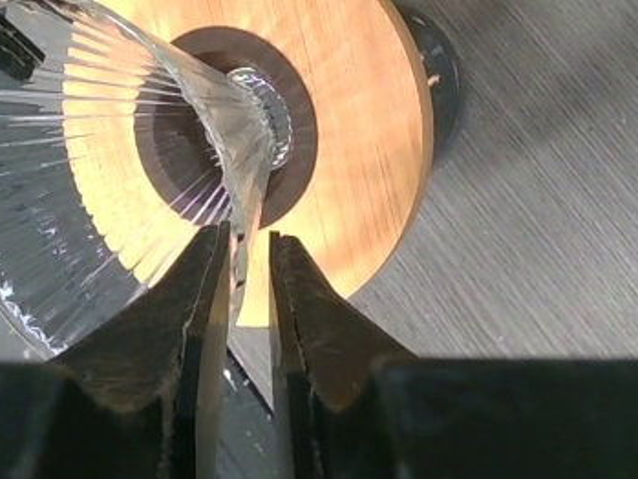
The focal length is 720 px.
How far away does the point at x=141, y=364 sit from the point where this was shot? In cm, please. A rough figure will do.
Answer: About 8 cm.
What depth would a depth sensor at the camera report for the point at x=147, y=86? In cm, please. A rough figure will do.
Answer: About 20 cm.
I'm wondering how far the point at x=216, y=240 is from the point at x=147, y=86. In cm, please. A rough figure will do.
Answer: About 9 cm.
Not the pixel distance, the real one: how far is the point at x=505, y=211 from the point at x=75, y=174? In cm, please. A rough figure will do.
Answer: About 20 cm.
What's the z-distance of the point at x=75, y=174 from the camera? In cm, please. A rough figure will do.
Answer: About 20 cm.
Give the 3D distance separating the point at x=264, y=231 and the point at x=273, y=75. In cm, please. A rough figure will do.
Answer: About 4 cm.
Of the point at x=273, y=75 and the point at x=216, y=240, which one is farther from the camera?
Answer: The point at x=273, y=75.
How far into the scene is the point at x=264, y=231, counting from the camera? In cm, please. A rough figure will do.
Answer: About 21 cm.
